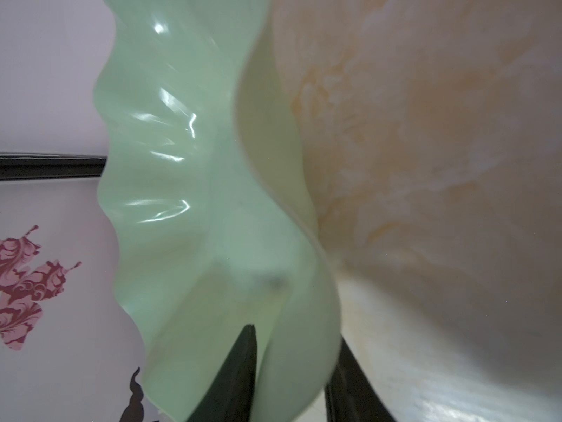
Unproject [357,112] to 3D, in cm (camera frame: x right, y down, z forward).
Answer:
(3.3, -4.0, 10.0)

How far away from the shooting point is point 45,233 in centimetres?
45.5

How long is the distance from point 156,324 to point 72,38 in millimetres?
278

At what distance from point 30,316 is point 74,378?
0.131 meters

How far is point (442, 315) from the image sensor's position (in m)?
0.087

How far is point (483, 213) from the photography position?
0.074 metres

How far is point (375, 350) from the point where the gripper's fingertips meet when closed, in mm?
46

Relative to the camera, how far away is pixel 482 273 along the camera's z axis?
3.01 inches

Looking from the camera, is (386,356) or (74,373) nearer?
(386,356)

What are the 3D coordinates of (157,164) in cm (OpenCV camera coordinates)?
(-10.1, -3.6, 19.5)

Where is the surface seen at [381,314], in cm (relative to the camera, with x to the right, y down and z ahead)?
(4.5, 4.2, 10.5)

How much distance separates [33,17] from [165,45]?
18.5 centimetres

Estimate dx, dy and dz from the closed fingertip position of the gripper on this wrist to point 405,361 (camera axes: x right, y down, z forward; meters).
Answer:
(0.050, 0.012, 0.004)

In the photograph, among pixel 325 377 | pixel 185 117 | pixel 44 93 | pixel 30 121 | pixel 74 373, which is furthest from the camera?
pixel 74 373

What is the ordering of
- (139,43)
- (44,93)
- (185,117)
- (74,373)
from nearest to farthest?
(139,43) → (185,117) → (44,93) → (74,373)

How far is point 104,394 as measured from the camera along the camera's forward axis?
477 millimetres

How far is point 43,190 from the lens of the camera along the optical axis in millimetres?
460

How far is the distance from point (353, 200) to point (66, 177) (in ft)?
1.943

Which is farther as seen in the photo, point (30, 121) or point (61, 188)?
point (61, 188)

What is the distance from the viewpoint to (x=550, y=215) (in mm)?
63

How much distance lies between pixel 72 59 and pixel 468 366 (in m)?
0.405

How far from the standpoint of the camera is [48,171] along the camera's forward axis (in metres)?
0.455

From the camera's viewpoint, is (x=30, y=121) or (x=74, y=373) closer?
(x=30, y=121)

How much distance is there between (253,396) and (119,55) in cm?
19.2

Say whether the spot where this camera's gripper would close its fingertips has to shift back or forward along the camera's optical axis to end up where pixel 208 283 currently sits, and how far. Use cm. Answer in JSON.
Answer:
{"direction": "forward", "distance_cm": 9.8}

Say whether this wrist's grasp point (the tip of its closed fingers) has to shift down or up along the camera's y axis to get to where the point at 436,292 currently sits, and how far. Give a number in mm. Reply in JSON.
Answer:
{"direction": "up", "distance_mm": 18}

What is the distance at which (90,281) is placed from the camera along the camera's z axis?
485 mm
